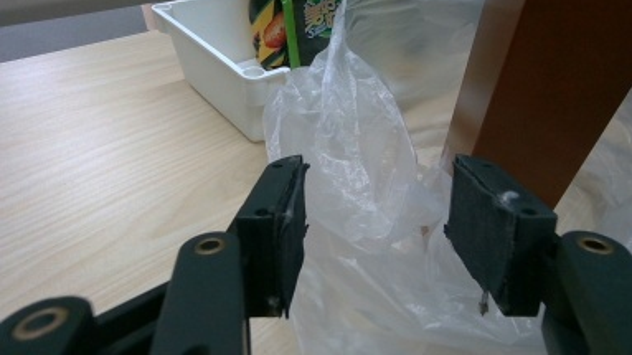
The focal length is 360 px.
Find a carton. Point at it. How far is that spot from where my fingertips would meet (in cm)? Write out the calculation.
Where the fingertips would meet: at (380, 180), depth ≈ 11.4 cm
Carton: at (580, 15), depth ≈ 11.5 cm
Forward = object depth - fingertip depth = 11.5 - 11.4 = 0.1 cm
Right of the fingertips ≈ 6.5 cm
Down from the fingertips ≈ -5.3 cm
Straight-line distance = √(forward² + right² + down²) = √(0.1² + 6.5² + (-5.3)²) = 8.4 cm
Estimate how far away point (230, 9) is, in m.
0.407
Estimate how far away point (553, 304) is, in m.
0.068
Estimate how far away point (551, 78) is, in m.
0.129
